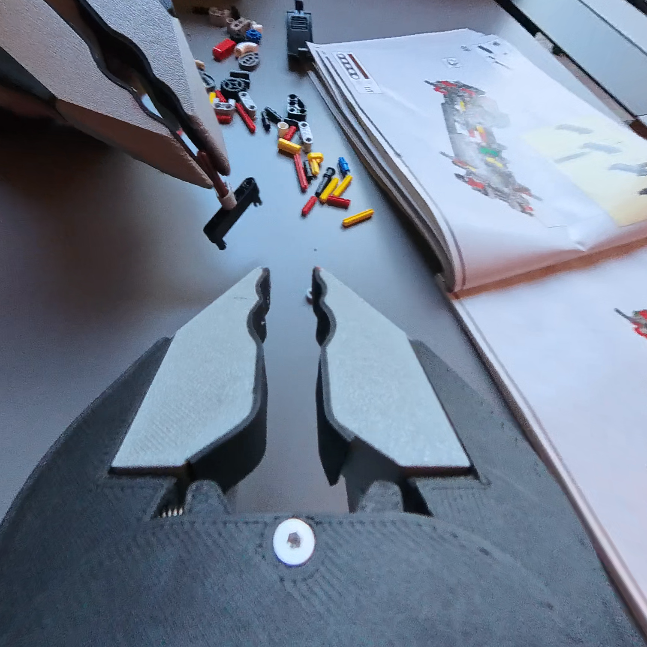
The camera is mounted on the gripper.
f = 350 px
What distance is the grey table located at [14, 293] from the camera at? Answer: Approximately 17.0 centimeters.
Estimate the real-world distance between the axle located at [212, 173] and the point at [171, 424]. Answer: Approximately 11.9 centimeters.
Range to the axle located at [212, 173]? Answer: Approximately 14.7 centimeters.
